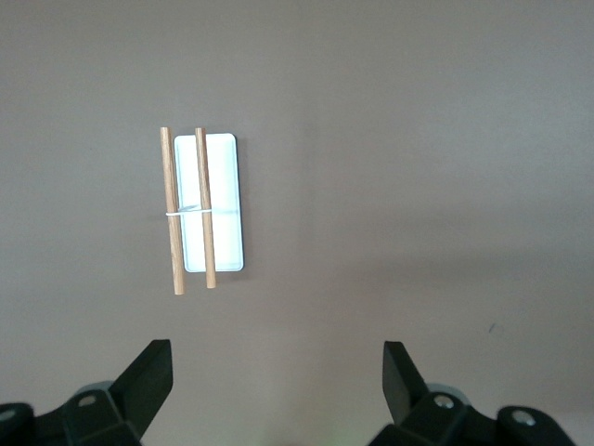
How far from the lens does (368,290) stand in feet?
2.142

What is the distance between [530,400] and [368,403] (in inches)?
11.88

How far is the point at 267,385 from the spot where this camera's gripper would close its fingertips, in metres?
0.574

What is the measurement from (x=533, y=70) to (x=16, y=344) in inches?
41.83

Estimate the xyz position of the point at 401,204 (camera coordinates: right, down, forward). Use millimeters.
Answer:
(178, -39, 631)

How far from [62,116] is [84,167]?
9.6cm

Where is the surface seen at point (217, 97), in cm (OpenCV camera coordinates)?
(-14.2, -22.4, 61.8)

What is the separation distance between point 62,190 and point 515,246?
820mm

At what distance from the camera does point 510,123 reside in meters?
0.606

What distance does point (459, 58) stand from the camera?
1.955 feet

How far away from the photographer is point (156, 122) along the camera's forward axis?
62.8 cm

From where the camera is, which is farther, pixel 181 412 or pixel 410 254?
pixel 181 412

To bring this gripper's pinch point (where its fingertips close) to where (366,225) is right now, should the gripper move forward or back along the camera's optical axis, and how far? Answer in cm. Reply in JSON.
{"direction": "forward", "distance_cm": 47.4}

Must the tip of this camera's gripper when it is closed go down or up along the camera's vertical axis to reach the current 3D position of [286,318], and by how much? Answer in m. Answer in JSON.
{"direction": "down", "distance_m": 0.106}

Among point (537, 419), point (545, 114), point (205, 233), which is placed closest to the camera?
point (537, 419)

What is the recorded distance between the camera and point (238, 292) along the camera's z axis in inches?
26.07

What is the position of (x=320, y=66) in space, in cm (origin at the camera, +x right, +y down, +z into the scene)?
(3.5, -27.1, 60.6)

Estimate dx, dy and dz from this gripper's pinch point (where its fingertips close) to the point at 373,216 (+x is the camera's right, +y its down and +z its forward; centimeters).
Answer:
(14.0, -8.2, 47.1)

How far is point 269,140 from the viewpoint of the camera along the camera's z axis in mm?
625

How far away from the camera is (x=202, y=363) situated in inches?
26.90

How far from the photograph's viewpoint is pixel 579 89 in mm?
596

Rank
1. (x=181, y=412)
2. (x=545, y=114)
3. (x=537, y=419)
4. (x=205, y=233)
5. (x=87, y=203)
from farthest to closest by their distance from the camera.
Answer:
(x=181, y=412)
(x=87, y=203)
(x=545, y=114)
(x=205, y=233)
(x=537, y=419)

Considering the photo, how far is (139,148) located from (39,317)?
38.2 cm

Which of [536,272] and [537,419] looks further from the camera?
[536,272]

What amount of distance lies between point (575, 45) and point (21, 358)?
114.3 cm

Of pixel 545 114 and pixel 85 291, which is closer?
pixel 545 114

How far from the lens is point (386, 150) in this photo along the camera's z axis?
0.620 meters
